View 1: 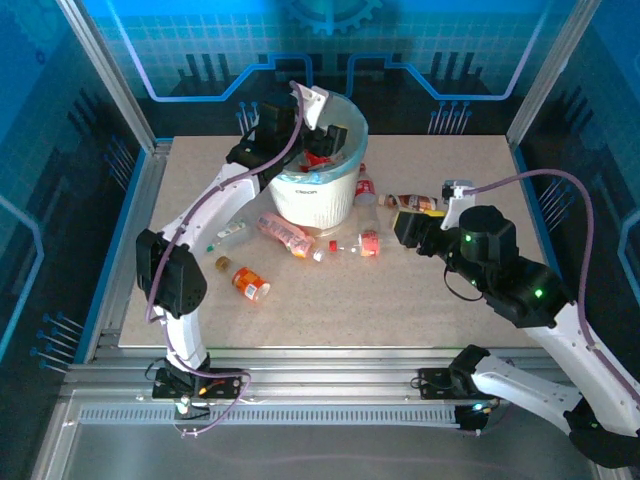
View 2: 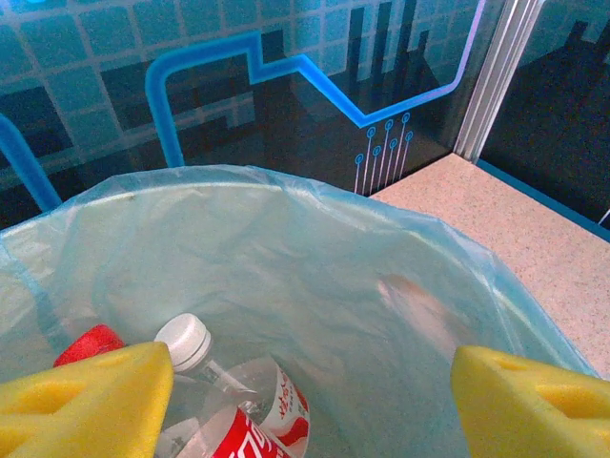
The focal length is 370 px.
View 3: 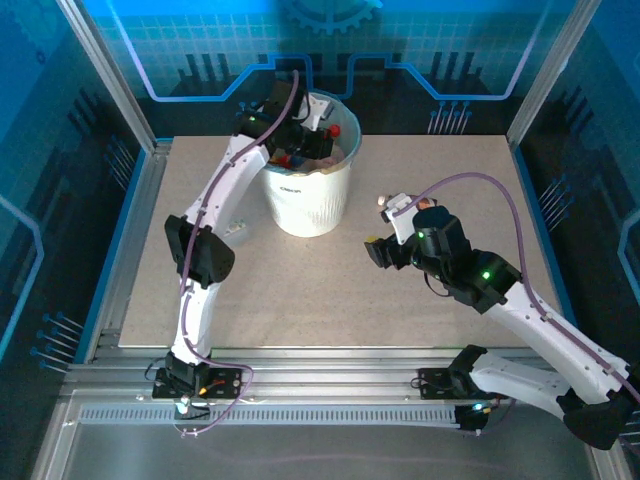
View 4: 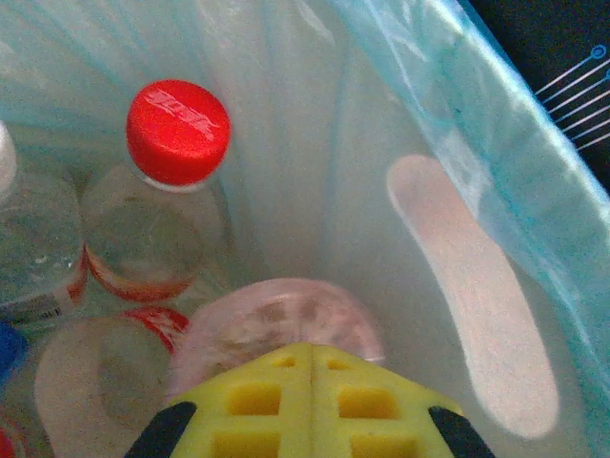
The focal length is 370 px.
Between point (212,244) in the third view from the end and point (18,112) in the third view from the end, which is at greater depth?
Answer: Point (18,112) in the third view from the end
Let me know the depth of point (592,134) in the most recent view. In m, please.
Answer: 0.560 m
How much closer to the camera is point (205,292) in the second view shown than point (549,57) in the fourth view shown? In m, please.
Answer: 0.334 m
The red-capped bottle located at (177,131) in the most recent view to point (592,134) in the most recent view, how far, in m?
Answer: 0.667 m
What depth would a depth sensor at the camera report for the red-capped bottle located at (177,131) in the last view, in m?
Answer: 0.107 m
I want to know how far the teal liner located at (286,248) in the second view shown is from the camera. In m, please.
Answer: 0.193 m
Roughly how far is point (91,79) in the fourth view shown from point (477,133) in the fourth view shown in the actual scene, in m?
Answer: 0.141 m
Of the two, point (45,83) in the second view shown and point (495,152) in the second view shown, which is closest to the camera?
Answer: Point (45,83) in the second view shown
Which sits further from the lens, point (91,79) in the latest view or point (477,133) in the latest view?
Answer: Point (91,79) in the latest view
